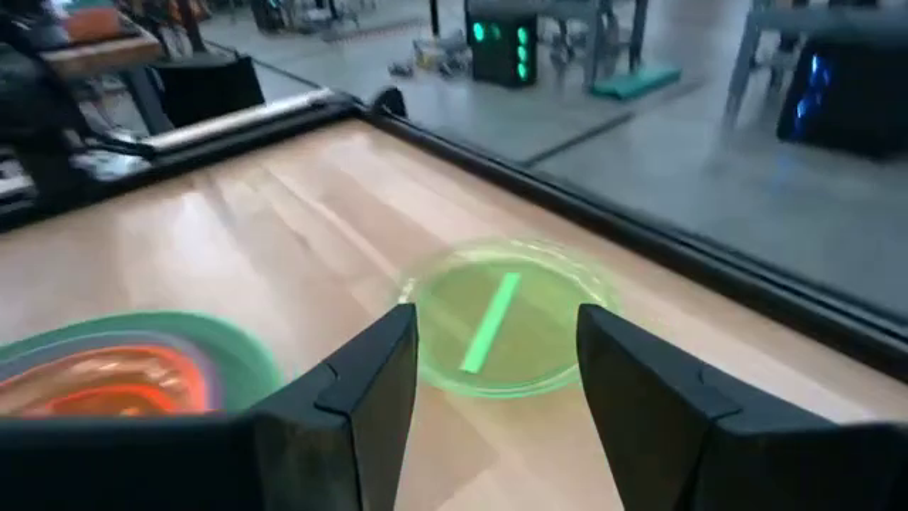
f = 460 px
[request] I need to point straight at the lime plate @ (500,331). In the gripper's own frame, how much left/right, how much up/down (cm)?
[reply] right by 2.1 cm / down by 10.0 cm
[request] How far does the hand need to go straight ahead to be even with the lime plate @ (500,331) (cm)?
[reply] 17.5 cm
